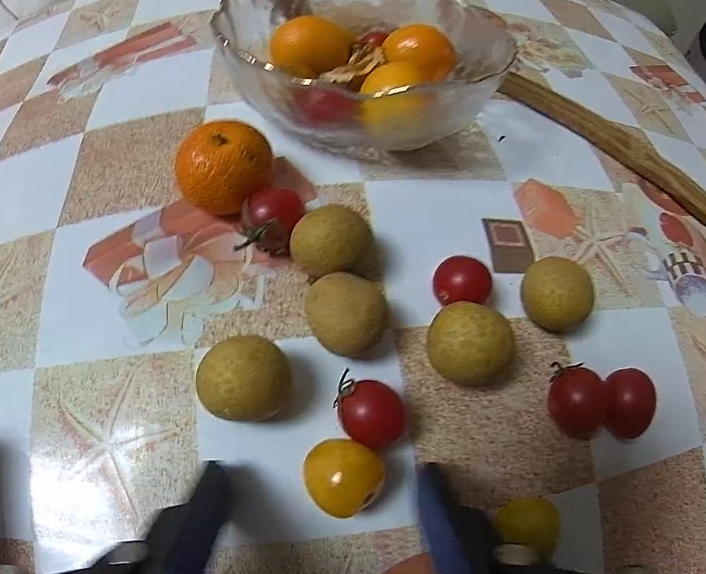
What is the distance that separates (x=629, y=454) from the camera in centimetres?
12.6

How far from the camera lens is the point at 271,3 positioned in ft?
0.599

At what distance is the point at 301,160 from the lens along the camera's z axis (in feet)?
0.572

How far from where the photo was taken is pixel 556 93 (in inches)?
8.25

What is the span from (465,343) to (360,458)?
0.043 m

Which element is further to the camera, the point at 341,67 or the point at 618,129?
the point at 618,129

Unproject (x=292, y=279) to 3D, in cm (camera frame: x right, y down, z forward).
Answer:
(-2.1, -0.3, 14.8)

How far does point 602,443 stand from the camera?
12.8cm

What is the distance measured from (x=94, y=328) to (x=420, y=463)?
121mm

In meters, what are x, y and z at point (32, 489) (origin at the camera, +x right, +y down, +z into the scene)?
(-0.110, 0.065, 0.104)

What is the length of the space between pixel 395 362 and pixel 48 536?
13.3 centimetres

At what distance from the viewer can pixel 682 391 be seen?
0.140m

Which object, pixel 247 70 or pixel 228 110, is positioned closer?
pixel 247 70

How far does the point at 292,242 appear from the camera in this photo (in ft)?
0.444

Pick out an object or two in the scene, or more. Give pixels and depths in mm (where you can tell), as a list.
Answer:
- yellow cherry tomato [344, 477]: 101 mm
- mandarin [224, 166]: 137 mm
- glass bowl [249, 26]

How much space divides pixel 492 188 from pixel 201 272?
0.123 meters

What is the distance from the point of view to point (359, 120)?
0.145 m
